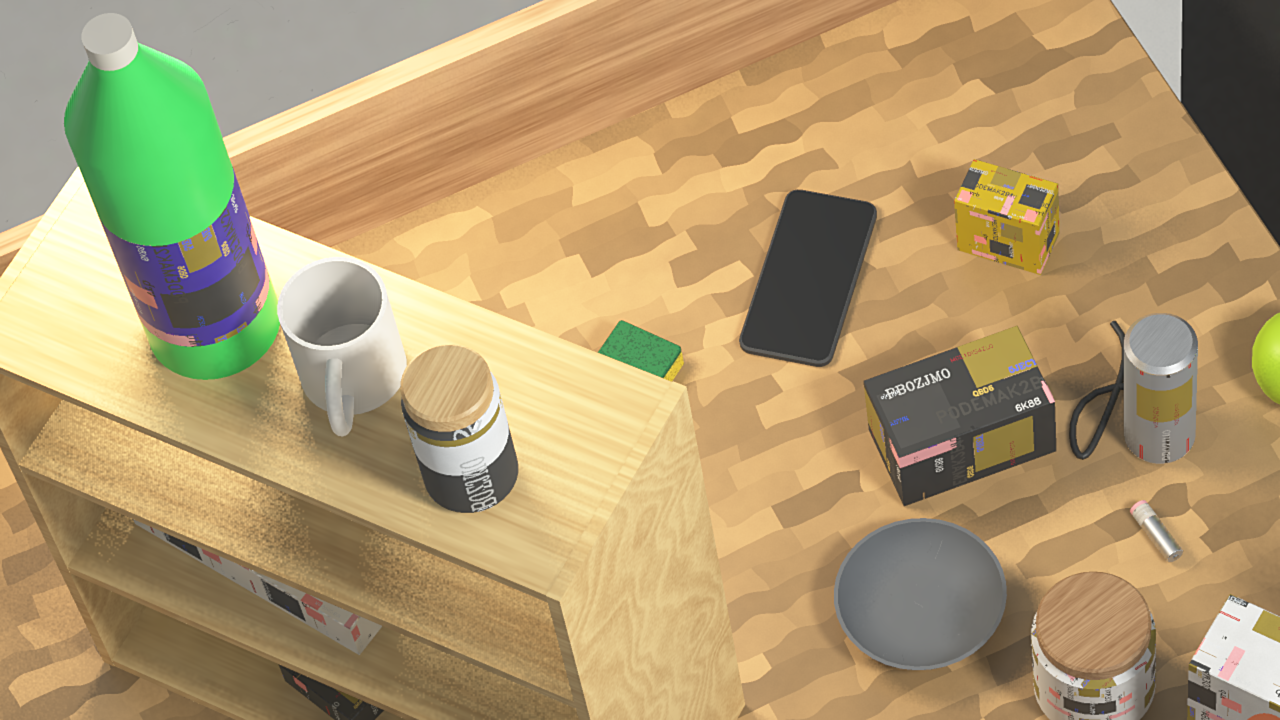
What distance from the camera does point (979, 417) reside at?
9.272 feet

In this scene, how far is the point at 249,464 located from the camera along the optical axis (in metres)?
2.438

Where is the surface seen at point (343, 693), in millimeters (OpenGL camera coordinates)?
(-216, -243, -2801)

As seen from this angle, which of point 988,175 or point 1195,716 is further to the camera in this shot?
point 988,175

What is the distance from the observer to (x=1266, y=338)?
112.17 inches

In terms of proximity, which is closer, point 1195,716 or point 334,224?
point 1195,716

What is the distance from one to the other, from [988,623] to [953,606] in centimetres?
3.6

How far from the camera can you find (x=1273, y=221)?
336.2 centimetres

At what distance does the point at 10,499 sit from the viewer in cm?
296.6

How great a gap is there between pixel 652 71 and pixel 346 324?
0.647m

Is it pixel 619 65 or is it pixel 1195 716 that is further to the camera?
pixel 619 65

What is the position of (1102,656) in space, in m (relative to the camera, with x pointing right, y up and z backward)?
(0.322, -0.206, -2.681)

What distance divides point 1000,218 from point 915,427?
20.1cm

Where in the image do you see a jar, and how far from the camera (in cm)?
(1094, 650), 268.4 cm

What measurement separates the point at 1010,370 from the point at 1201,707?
1.071ft

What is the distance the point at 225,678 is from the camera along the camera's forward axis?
112.22 inches

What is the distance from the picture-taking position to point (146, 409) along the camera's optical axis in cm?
246.8

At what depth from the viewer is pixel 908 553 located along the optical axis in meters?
2.845
